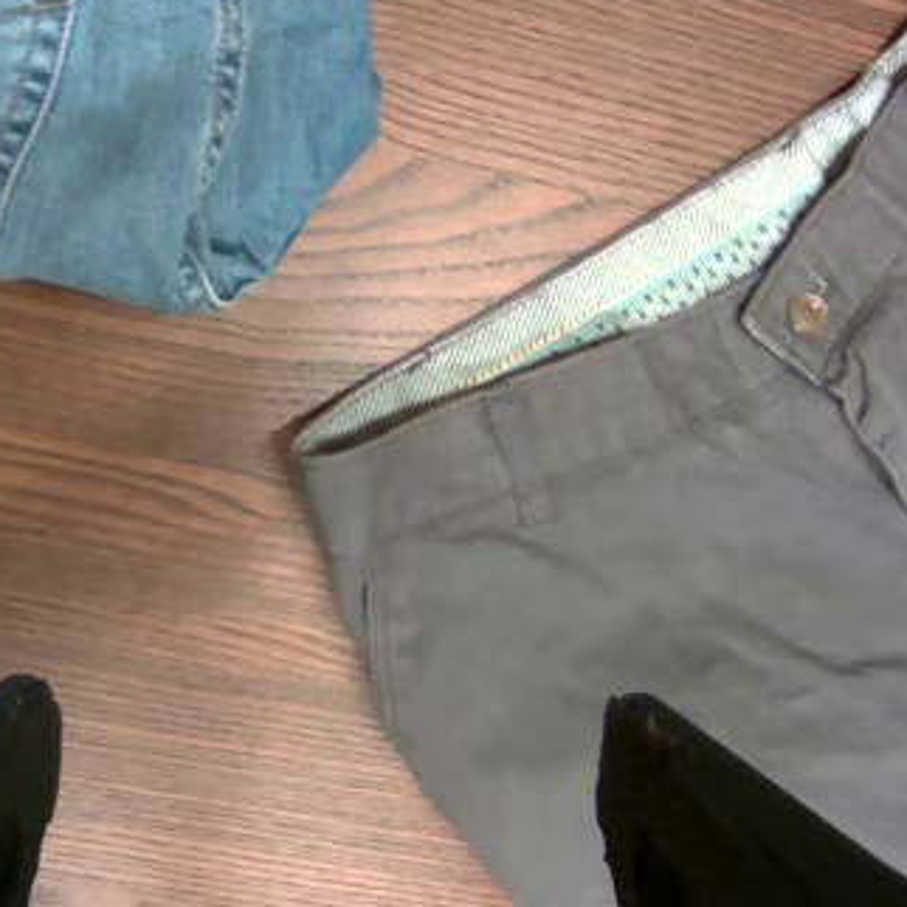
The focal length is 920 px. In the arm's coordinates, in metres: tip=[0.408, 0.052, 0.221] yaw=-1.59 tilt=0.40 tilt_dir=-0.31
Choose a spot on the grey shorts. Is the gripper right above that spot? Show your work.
Grey shorts: at (798, 483)
Going straight down, the gripper lands at: (253, 448)
Error right in the image ≈ 0.205 m
Error up in the image ≈ -0.014 m
Image right, in the arm's axes = (cos(yaw), sin(yaw)) = (cos(-1.59), sin(-1.59)) = (-0.019, -1.000)
Image up, in the arm's axes = (-sin(yaw), cos(yaw)) = (1.000, -0.019)
Move = error right · image right + error up · image up = 0.205 · (-0.019, -1.000) + (-0.014) · (1.000, -0.019) = (-0.018, -0.205) m
New position = tip + move = (0.408, 0.052) + (-0.018, -0.205) = (0.390, -0.153) m
Length of the move = √((-0.018)² + (-0.205)²) = 0.206 m
Lined up (within 0.02 m)? 0.206 ≥ 0.02, so no
